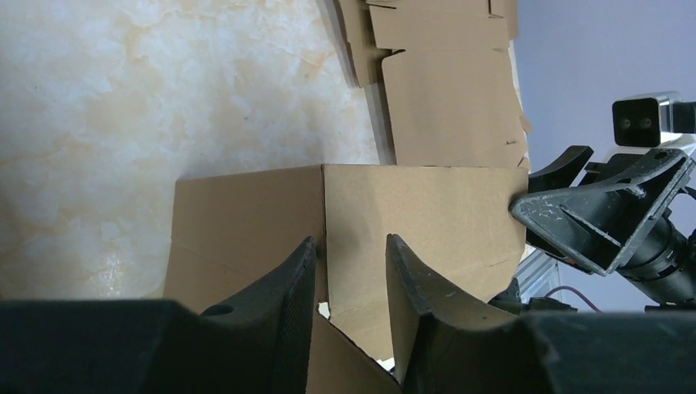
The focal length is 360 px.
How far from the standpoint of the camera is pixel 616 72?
2.274ft

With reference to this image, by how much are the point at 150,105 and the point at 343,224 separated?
0.920 feet

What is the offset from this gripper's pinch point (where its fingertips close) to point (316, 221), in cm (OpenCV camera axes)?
(-1.6, -0.9, 0.1)

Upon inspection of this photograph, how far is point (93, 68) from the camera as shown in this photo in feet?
1.006

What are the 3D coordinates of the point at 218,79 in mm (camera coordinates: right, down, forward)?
(-143, -125, 374)

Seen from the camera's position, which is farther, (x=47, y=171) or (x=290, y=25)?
(x=290, y=25)

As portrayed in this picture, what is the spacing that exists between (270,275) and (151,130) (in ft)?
0.992

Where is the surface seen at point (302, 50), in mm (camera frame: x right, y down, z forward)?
(-64, -182, 438)

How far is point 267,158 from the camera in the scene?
0.410m

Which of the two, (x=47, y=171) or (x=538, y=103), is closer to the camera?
(x=47, y=171)

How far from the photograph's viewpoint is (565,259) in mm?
282

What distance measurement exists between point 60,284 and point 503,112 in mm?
717

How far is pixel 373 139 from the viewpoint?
51.3 centimetres

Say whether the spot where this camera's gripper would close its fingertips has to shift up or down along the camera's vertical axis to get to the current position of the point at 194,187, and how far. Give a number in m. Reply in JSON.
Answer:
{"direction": "up", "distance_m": 0.027}

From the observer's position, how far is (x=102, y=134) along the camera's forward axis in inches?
12.23

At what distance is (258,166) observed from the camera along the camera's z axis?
0.403 meters

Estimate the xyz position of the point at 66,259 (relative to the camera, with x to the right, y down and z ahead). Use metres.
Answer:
(-0.243, 0.053, 0.295)

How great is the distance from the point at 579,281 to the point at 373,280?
36.01 inches

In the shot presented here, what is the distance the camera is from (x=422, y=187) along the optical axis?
185 mm

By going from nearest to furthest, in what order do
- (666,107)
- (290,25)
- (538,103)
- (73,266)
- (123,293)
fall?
(666,107), (73,266), (123,293), (290,25), (538,103)

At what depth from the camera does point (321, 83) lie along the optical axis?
0.456m

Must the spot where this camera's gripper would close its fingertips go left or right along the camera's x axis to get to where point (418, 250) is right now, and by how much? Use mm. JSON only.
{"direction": "right", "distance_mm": 34}

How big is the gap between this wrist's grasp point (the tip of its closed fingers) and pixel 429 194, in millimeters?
60

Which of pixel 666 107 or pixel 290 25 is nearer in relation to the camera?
pixel 666 107

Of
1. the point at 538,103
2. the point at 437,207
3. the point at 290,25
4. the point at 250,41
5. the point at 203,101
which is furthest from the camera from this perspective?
the point at 538,103

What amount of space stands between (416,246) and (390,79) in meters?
0.361

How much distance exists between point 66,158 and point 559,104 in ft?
2.863
